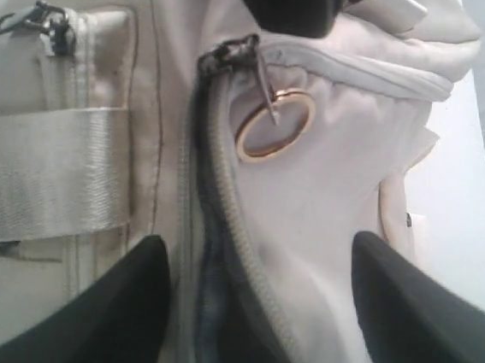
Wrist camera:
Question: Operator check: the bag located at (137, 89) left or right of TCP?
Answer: Left

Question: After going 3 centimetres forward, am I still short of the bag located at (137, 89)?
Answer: No

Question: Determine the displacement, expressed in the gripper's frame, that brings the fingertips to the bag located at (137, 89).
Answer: Left 3.3 centimetres / up 5.0 centimetres / forward 1.4 centimetres

